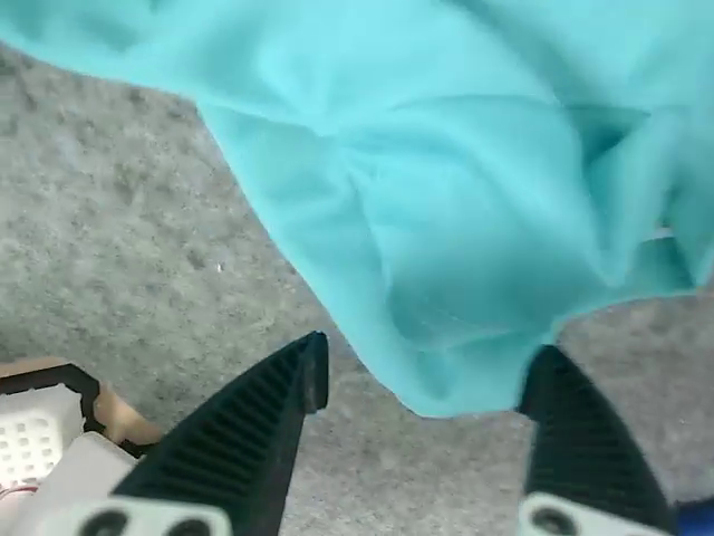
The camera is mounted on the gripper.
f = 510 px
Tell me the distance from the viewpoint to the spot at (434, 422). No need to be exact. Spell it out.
Twenty centimetres.
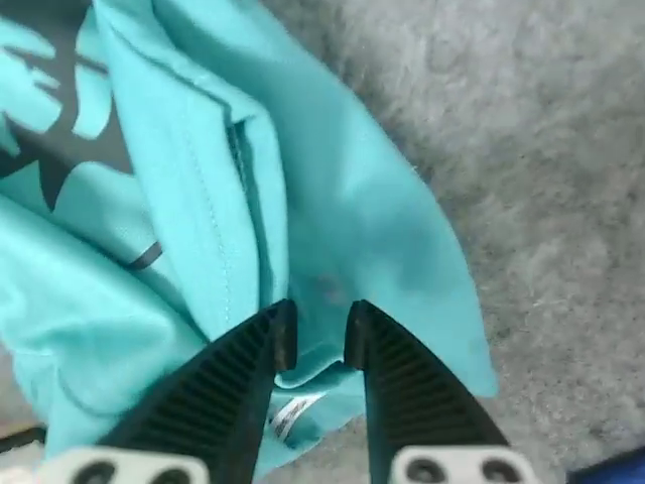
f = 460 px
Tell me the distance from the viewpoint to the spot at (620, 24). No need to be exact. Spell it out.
Twelve centimetres.
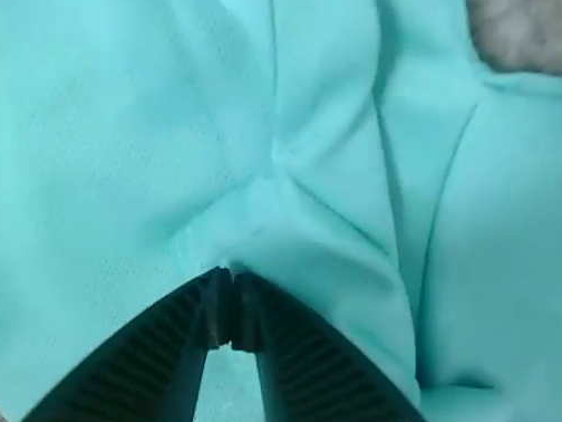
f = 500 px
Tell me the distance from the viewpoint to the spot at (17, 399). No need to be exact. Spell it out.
Sixteen centimetres.
